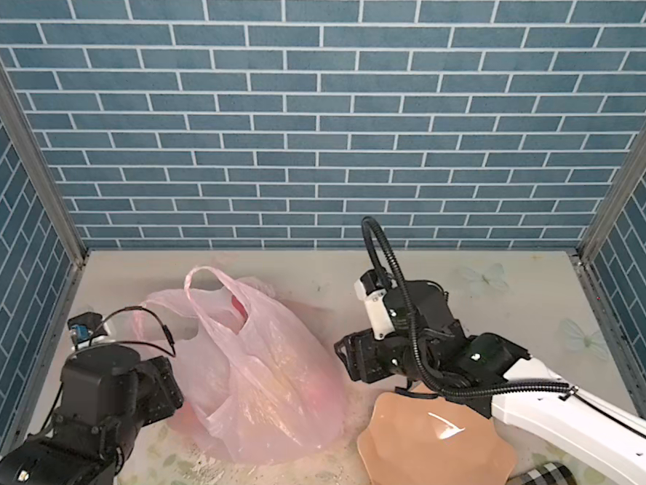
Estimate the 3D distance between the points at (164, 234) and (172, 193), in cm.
13.5
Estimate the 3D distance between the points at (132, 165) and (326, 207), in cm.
41.2
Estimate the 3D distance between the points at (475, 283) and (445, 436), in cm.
39.7
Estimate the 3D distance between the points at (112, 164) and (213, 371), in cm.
51.4
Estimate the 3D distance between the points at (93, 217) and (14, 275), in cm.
24.3
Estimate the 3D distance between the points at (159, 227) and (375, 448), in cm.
69.9
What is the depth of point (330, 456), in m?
0.924
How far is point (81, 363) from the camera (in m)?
0.490
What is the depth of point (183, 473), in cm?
90.3
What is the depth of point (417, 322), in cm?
60.8
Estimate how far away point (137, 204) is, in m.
1.172
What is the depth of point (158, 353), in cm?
105.1
